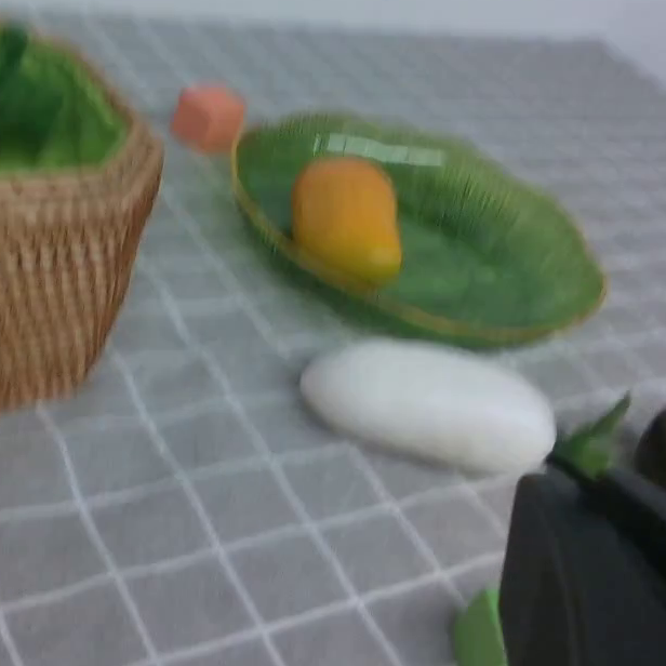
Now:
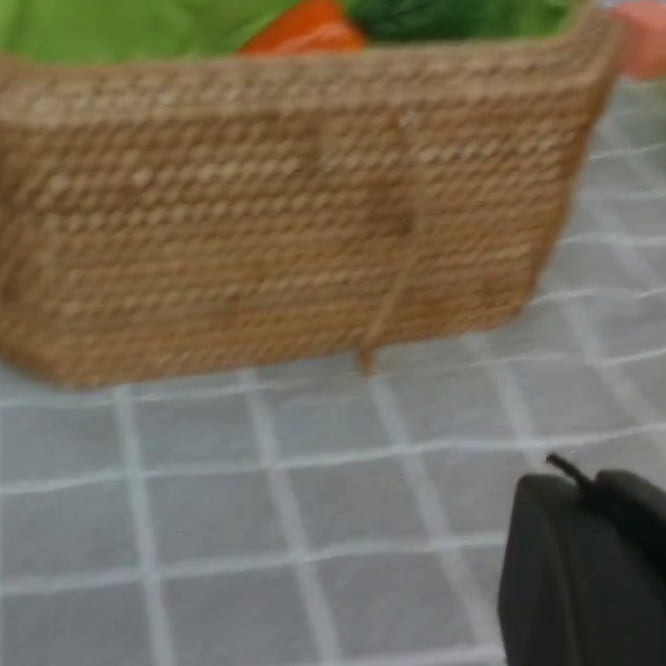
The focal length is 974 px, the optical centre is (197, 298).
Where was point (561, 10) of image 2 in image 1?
[114, 132]
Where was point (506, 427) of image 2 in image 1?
[64, 491]
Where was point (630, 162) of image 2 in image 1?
[188, 229]
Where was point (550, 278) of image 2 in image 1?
[112, 346]
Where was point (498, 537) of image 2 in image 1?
[46, 596]
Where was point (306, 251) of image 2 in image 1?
out of view
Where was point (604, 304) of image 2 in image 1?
[155, 371]
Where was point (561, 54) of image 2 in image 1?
[97, 182]
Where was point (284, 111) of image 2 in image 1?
out of view
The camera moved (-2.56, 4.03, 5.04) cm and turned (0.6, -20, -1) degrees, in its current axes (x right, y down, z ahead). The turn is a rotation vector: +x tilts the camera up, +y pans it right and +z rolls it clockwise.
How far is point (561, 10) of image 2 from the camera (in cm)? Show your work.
Match in image 1: (114, 132)
Lens distortion: small
With the camera's turn undone = (114, 132) rotated by (-0.6, 20, 1) degrees = (463, 139)
Parallax in y = 139 − 10 = 129 px
Pixels from centre = 139 − 298 = -159 px
Depth = (focal length × move down − pixels from centre × move ahead) / parallax = (974 × 4.03 − (-159) × 5.04) / 129 = (3925.22 − (-801.36)) / 129 = 4726.58 / 129 = 36.6 cm
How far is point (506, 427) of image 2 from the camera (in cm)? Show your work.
Match in image 1: (64, 491)
Lens distortion: small
With the camera's turn undone = (64, 491) rotated by (-0.6, 20, 1) degrees = (405, 505)
Parallax in x = 405 − 506 = -101 px
Pixels from centre = 405 − 197 = 208 px
Depth = (focal length × move right − pixels from centre × move ahead) / parallax = (974 × (-2.56) − 208 × 5.04) / (-101) = (-2493.44 − 1048.32) / (-101) = -3541.76 / (-101) = 35.1 cm
